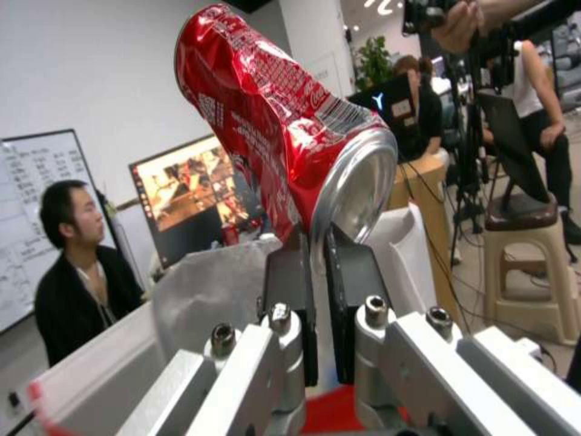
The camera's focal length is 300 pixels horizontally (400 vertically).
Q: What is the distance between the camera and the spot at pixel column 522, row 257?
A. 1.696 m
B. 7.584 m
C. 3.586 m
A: A
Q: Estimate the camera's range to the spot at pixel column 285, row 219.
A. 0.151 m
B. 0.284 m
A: A
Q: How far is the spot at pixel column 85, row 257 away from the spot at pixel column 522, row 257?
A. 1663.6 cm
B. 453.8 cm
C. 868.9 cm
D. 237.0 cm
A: D
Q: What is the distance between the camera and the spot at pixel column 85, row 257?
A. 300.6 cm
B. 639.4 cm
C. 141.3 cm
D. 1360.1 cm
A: C
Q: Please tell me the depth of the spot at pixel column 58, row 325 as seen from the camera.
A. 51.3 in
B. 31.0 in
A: A
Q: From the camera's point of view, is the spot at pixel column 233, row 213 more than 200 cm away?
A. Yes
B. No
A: B
